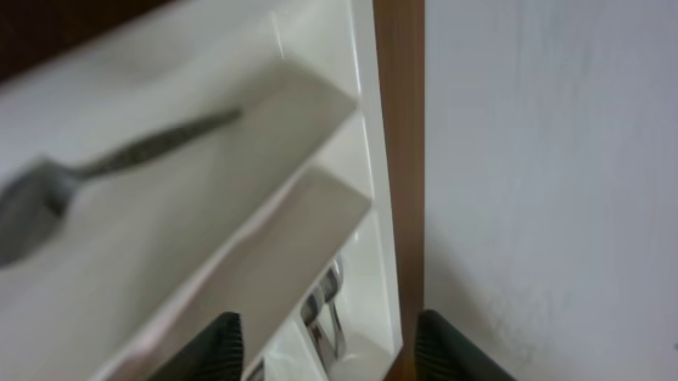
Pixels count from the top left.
Along the gripper's own axes, the thin metal utensil seen at (x=32, y=202) is offset from the fingertips by 108 mm left, 7 mm up and 54 mm forward.
